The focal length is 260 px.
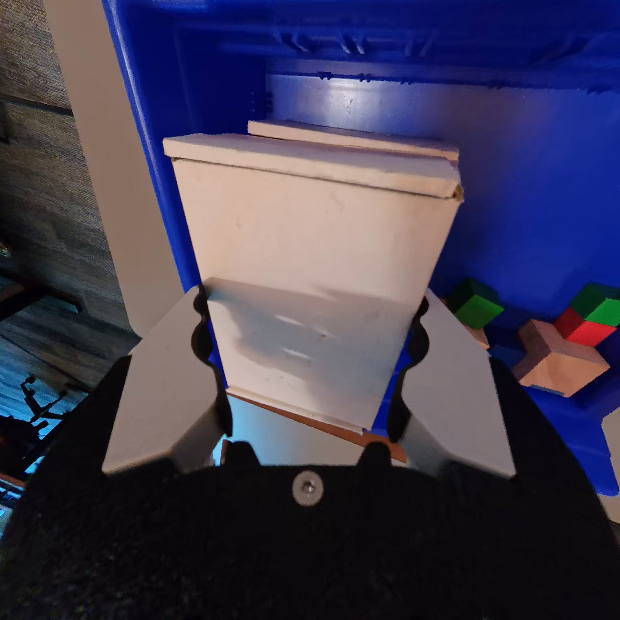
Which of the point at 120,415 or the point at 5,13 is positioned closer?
the point at 120,415

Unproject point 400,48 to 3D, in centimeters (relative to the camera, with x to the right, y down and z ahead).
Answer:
(3.6, -10.3, 10.3)

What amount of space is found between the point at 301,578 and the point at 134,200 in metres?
0.294

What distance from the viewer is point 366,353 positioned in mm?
128

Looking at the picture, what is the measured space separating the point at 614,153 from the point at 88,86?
34.3 cm

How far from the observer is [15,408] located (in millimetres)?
3315

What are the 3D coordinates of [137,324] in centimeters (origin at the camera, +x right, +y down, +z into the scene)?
(-23.5, 1.9, 35.4)

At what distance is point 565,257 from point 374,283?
0.170m

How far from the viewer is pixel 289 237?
103 mm

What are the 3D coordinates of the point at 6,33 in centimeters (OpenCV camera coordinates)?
(-96.9, -88.2, 83.1)

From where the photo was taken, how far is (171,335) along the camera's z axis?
9.4 cm

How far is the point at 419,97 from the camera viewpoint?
0.488ft

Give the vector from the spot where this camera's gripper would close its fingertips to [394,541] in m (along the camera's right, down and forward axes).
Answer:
(0.014, 0.053, -0.109)

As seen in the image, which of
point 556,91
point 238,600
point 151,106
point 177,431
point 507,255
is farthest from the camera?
point 507,255

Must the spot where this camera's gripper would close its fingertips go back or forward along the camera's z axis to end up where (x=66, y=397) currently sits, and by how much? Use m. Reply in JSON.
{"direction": "forward", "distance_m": 2.498}

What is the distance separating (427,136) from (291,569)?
7.97 inches

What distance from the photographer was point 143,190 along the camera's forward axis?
232 mm

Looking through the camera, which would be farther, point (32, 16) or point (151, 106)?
point (32, 16)

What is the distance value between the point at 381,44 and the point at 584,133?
5.10 inches

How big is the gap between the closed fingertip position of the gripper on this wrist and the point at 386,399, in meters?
0.112

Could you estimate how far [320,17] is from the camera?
0.082 m

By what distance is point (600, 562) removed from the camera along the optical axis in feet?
0.146

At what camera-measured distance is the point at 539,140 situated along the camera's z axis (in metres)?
0.148

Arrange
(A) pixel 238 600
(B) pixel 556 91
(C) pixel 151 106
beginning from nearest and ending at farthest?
(A) pixel 238 600
(C) pixel 151 106
(B) pixel 556 91

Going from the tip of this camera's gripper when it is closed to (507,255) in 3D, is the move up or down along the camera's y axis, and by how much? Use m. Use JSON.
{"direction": "up", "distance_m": 0.025}
